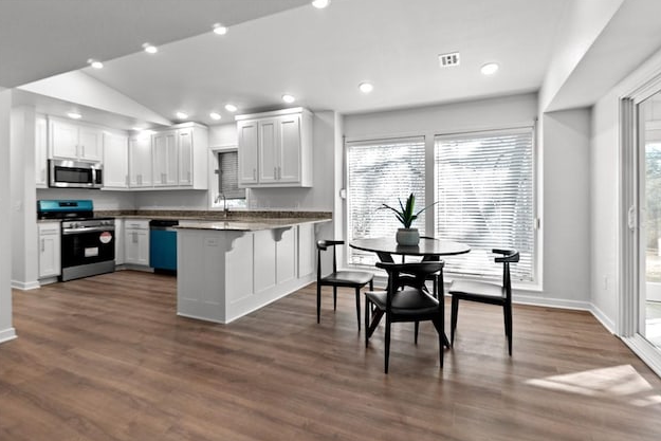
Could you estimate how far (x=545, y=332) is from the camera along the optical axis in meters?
3.01

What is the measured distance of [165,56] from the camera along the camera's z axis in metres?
3.95

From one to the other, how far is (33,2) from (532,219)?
189 inches

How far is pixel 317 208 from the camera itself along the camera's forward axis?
16.4ft

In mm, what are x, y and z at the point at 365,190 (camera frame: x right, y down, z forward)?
(514, -437, 4930)

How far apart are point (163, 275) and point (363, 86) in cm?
432

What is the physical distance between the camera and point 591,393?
79.4 inches

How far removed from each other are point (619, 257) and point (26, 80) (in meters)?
5.22

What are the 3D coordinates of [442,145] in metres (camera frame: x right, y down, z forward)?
(1.49, -1.00, 4.45)

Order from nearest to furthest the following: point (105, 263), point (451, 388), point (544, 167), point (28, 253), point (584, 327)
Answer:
point (451, 388)
point (584, 327)
point (544, 167)
point (28, 253)
point (105, 263)

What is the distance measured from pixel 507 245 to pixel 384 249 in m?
2.27

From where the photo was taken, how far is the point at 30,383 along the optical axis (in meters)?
2.17

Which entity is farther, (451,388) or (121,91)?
(121,91)

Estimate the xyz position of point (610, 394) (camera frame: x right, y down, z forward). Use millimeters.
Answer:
(1682, 1047, 2005)

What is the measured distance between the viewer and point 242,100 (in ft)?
15.6

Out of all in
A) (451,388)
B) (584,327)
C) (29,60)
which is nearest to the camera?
(451,388)

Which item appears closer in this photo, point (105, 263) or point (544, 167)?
point (544, 167)

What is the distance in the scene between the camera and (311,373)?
2285mm

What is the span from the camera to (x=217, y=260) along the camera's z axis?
328 centimetres

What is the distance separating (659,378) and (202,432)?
2855 millimetres

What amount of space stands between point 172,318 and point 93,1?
2717mm

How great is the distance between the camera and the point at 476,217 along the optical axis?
430 centimetres

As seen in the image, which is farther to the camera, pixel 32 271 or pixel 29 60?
pixel 32 271
